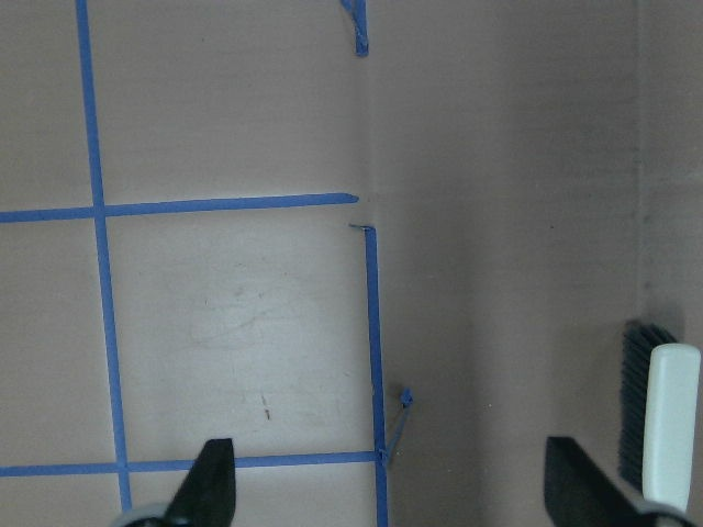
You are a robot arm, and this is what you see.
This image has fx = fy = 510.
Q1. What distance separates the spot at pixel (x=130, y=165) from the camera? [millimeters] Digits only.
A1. 450

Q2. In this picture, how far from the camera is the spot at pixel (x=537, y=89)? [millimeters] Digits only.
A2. 441

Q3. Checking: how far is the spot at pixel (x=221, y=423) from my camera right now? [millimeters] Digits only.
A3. 469

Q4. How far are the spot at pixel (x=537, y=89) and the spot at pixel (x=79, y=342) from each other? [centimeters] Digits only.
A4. 46.6

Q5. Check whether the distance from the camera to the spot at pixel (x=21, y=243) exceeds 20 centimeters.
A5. Yes.

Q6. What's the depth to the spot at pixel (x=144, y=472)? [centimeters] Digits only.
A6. 47.3

